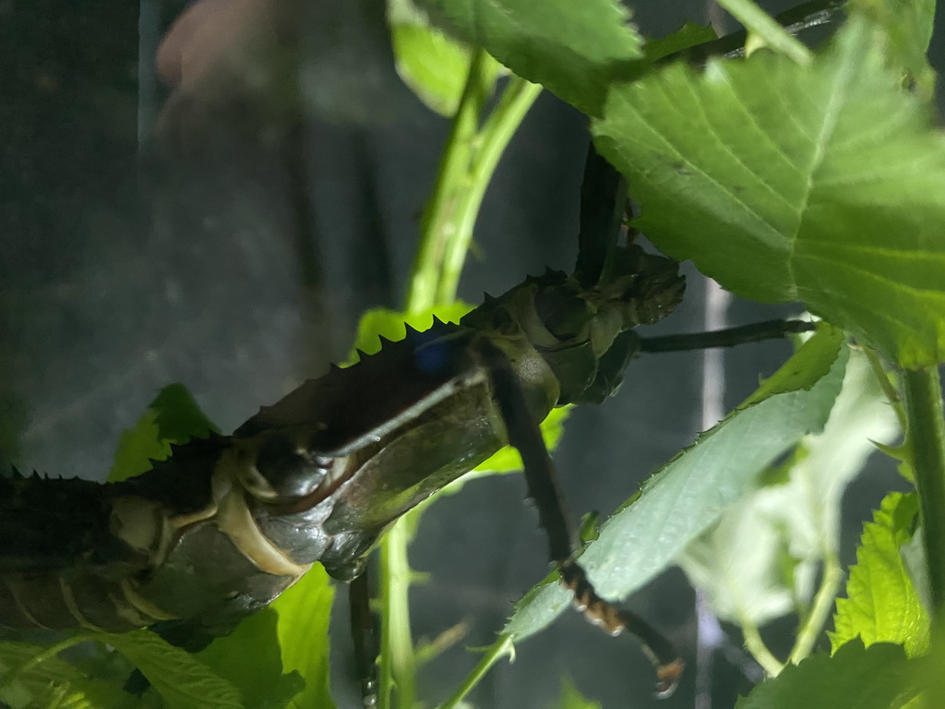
Input: Out of the point at 173,604 and the point at 11,378, which one is the farther away?
Output: The point at 11,378.
Input: What distance is there between the point at 173,604 and the green leaf near 687,495?
Output: Approx. 0.068m.
Input: The point at 454,426 nearer to the lens than the point at 911,301? (yes/no)
Output: No.
Input: The green leaf near 687,495 — depth?
Output: Approx. 0.105m.
Input: Straight-line distance, the point at 911,301 to the point at 454,426?
Output: Approx. 0.054m.
